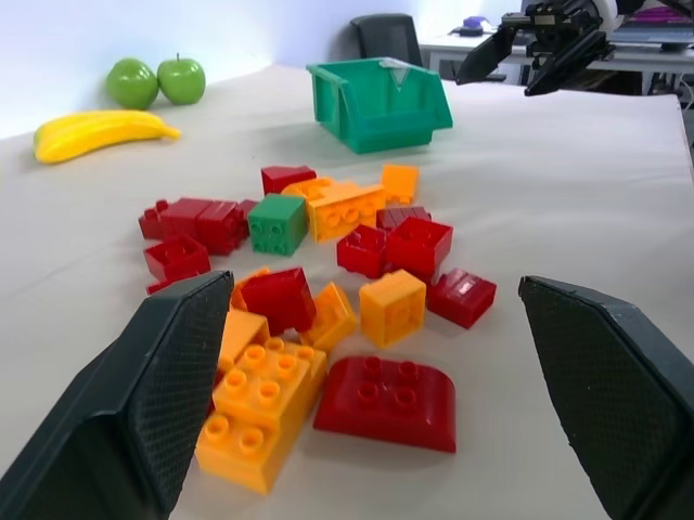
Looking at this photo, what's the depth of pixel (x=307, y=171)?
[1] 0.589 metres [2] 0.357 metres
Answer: [2] 0.357 metres
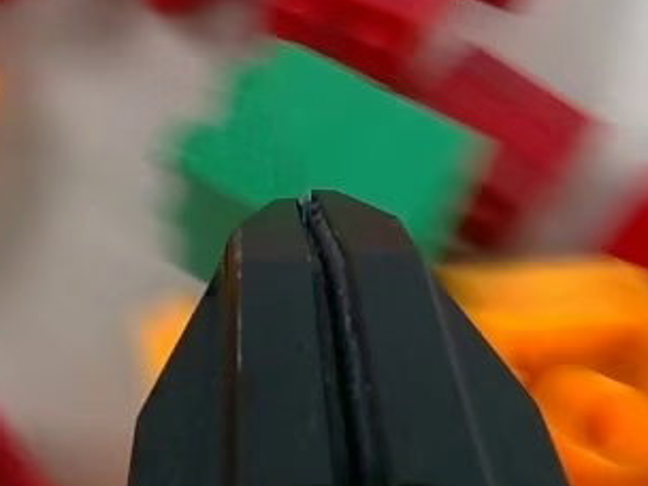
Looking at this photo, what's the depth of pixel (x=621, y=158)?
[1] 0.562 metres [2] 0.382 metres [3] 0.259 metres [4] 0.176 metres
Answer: [4] 0.176 metres
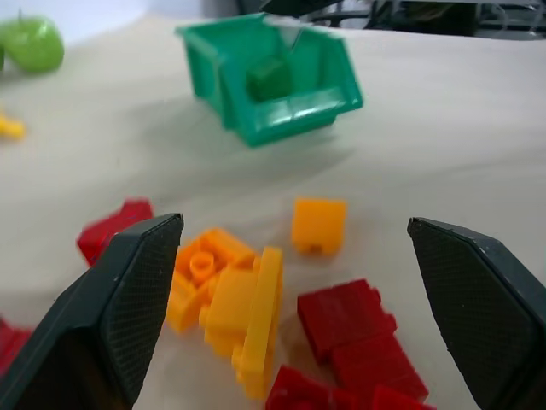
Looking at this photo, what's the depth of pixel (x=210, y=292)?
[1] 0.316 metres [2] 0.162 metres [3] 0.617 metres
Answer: [2] 0.162 metres
